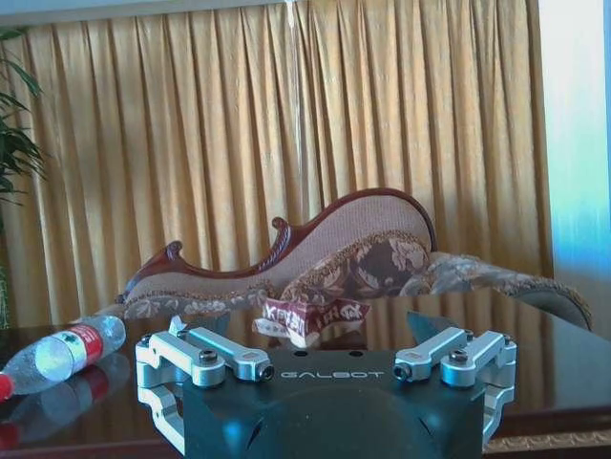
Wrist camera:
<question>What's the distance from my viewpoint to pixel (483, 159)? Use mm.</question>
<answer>Approx. 2501 mm.</answer>
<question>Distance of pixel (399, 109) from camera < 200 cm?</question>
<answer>No.</answer>
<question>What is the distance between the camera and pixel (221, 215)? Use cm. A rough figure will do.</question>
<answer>Approx. 249 cm.</answer>
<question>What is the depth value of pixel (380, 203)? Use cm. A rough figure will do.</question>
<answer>Approx. 194 cm.</answer>
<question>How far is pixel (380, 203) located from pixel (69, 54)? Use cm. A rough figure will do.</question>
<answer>Approx. 225 cm.</answer>
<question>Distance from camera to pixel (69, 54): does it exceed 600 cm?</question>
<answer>No.</answer>
